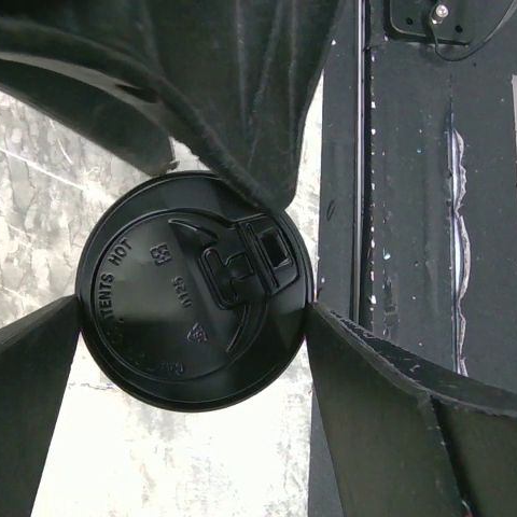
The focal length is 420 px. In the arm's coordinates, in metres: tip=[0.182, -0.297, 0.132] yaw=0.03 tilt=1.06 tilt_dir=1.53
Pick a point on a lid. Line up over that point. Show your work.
Lid: pixel (194, 280)
Going straight down, the gripper lands at: (191, 311)
Offset right in the image: about 0.000 m
Offset up in the image: about 0.010 m
Image right, in the arm's axes = (cos(yaw), sin(yaw)) = (cos(0.03), sin(0.03)) = (1.000, 0.030)
Image up, in the arm's axes = (-sin(yaw), cos(yaw)) = (-0.030, 1.000)
Move = offset right * image right + offset up * image up = 0.000 * (1.000, 0.030) + 0.010 * (-0.030, 1.000) = (0.000, 0.010) m
New position = tip + move = (0.182, -0.297) + (0.000, 0.010) = (0.182, -0.287) m
Length of the move = sqrt(0.000^2 + 0.010^2) = 0.010 m
Lined up already (within 0.02 m)? 0.010 < 0.02, so yes
